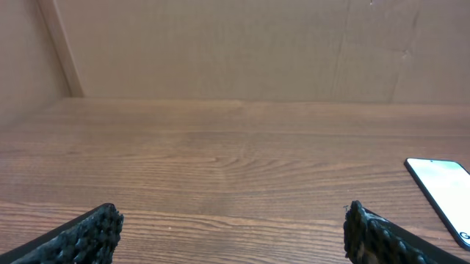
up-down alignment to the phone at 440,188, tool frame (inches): down by 5.5
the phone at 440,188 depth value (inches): 12.7
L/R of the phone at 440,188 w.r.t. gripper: right
